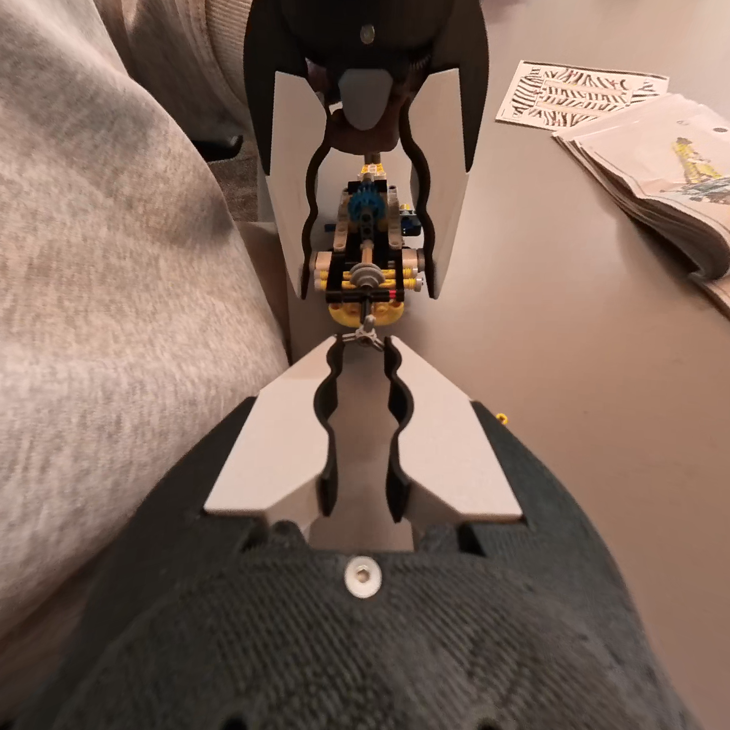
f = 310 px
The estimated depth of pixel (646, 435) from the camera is 19.5 centimeters.
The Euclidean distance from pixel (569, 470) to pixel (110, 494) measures 23.0 centimeters.
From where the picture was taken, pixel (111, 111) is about 14.8 centimeters away.
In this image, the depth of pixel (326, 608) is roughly 4.6 centimeters.
